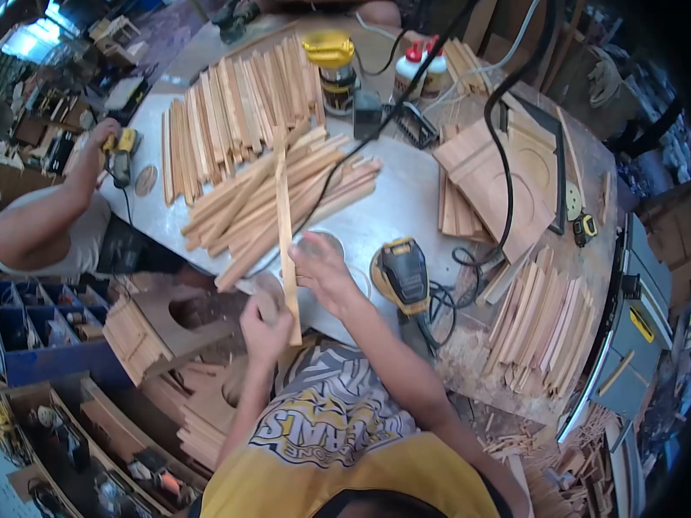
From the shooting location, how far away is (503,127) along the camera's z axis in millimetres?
570

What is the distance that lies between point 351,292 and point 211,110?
635 mm

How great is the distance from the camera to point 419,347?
0.493 m

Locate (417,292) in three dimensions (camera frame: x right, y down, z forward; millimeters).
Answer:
(124, 55, 439)

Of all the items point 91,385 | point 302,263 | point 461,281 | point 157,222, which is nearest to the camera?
point 302,263

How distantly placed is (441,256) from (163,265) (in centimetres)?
94.0

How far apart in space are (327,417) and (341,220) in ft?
1.367

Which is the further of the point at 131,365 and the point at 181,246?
the point at 131,365

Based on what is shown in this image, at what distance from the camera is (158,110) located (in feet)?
2.117

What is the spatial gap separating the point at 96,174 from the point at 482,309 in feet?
3.415

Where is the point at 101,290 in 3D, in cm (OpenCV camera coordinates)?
(-182.8, 21.6, 137.1)

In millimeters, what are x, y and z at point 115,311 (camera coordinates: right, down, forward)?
(-1052, 236, 873)

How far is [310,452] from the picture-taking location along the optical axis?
0.707ft

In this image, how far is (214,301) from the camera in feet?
4.707

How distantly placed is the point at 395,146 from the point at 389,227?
0.202 meters

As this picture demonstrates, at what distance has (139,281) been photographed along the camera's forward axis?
1.535m

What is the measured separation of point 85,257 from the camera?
0.522 metres

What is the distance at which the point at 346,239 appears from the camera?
1.927 feet

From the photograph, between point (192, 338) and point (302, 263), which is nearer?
point (302, 263)

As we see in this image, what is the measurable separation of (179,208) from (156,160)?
22.1 cm

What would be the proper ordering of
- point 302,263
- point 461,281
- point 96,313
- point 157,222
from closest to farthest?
point 302,263, point 461,281, point 157,222, point 96,313

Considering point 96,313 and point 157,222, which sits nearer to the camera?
point 157,222

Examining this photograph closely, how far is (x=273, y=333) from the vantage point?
37.3 cm
